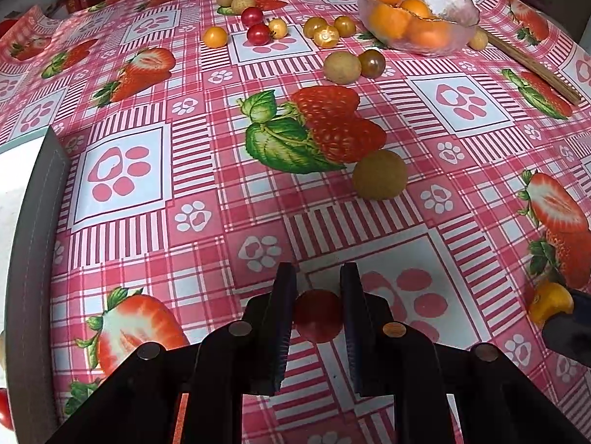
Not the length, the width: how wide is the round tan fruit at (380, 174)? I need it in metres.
My estimate is 0.029 metres.
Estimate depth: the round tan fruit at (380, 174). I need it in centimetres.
The round tan fruit at (380, 174) sits about 14.3 centimetres away.
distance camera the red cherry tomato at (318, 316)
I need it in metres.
Approximately 0.111 metres.
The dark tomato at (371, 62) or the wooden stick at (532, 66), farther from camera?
Farther: the wooden stick
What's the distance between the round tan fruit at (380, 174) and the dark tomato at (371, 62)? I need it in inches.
Somewhere around 4.2 inches.
